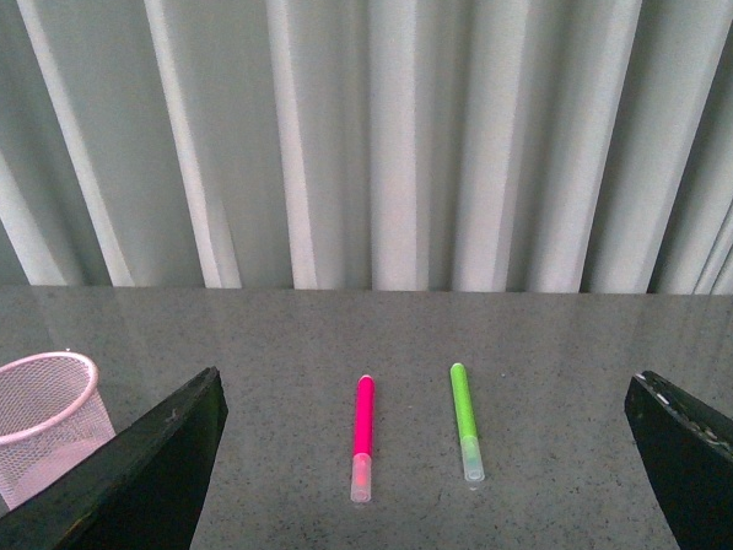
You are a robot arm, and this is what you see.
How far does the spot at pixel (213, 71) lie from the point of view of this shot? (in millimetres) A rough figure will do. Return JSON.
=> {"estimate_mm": 550}
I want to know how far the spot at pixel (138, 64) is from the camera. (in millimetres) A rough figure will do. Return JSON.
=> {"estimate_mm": 566}
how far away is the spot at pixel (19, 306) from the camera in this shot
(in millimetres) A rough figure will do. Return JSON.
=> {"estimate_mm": 648}
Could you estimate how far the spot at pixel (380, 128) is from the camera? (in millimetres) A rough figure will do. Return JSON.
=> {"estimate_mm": 569}
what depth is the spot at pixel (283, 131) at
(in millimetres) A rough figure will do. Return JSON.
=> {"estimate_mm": 561}
